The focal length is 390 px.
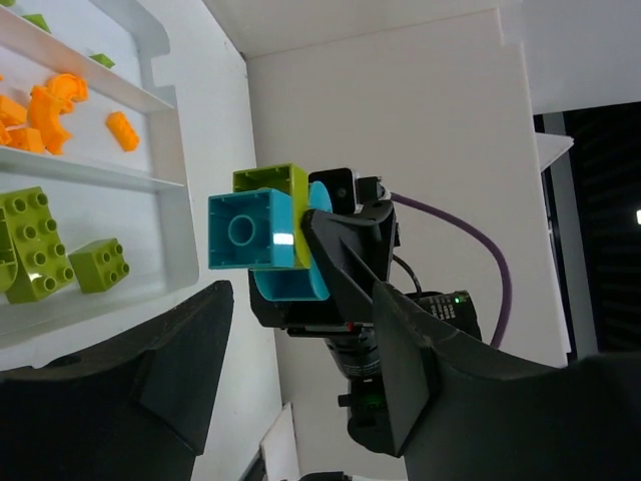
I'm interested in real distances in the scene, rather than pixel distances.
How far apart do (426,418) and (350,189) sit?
258 millimetres

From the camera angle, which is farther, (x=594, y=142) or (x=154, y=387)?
(x=594, y=142)

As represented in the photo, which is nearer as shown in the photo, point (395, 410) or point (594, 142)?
point (395, 410)

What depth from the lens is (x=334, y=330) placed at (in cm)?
24.3

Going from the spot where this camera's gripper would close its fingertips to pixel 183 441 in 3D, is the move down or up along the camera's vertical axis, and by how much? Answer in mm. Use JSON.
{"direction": "down", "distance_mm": 32}

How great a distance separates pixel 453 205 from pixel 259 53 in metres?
0.50

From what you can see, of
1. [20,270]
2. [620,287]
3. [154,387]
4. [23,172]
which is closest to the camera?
[154,387]

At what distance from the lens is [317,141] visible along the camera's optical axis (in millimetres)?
796

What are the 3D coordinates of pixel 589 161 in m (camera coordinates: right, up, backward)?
(2.415, 0.763, -3.508)

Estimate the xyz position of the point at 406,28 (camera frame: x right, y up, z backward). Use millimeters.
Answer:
(167, 435, -778)

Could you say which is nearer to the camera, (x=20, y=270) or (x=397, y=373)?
(x=397, y=373)

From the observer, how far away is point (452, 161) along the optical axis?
76.1 cm

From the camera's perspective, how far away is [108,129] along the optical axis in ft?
1.10

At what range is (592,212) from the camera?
355.5 centimetres

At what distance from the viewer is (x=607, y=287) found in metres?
3.44

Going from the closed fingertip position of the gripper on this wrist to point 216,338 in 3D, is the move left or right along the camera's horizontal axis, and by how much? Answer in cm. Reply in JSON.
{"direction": "left", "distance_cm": 2.8}

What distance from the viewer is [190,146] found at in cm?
49.4

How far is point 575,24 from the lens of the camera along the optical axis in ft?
2.81

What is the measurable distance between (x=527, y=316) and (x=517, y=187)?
24.5cm

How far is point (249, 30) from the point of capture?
0.73 m

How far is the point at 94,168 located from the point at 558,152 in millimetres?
1589

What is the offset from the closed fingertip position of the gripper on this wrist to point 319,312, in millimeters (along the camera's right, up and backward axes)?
(4, -25, -95)

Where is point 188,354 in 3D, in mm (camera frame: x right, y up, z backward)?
(-34, -27, -99)

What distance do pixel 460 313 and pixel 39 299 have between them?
0.910 feet

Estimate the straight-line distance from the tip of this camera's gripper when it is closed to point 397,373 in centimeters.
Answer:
5.4

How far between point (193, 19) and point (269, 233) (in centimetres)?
52.3

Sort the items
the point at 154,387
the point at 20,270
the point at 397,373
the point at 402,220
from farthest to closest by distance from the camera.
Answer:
the point at 402,220 > the point at 20,270 > the point at 397,373 > the point at 154,387
